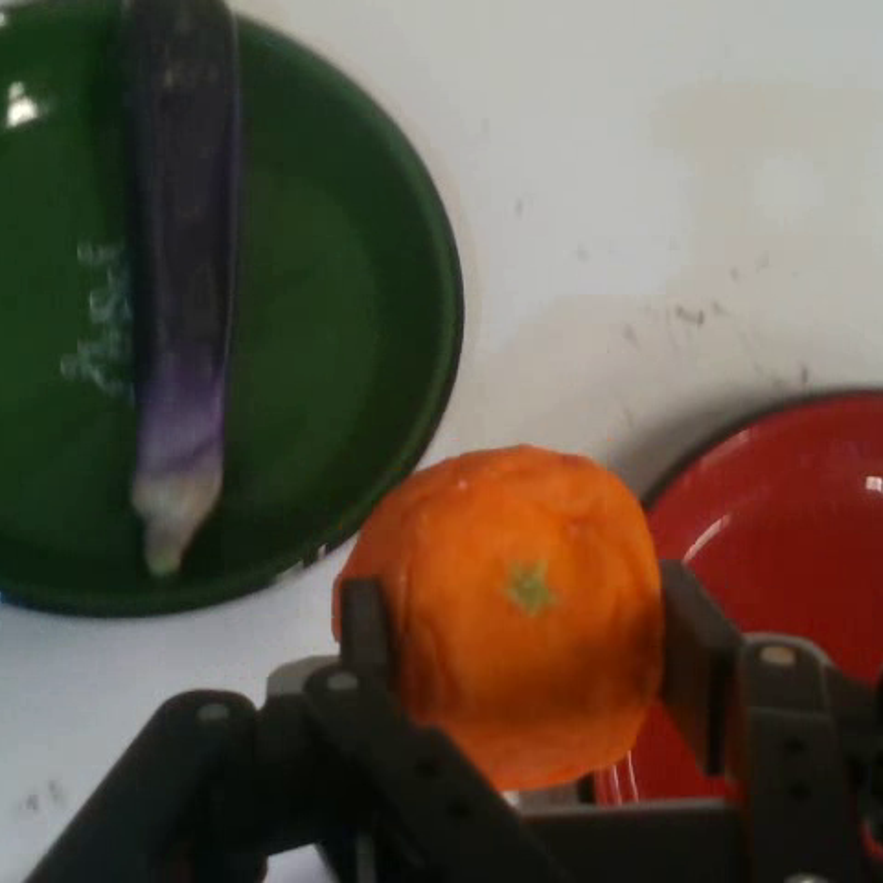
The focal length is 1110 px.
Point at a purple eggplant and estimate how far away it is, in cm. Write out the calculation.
Pixel: (181, 276)
Endpoints: (135, 288), (232, 288)
Size in pixels = 232 - 135 = 97 px
Actual size: about 3.2 cm
Distance = focal length * actual size / size in pixels = 1110 * 3.2 / 97 = 36.6 cm
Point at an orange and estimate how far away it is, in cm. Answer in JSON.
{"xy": [514, 609], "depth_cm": 16.5}
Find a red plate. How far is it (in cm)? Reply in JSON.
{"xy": [810, 499], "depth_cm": 39.8}
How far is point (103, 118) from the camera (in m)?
0.41
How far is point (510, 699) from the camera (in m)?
0.16
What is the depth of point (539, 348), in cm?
40.9
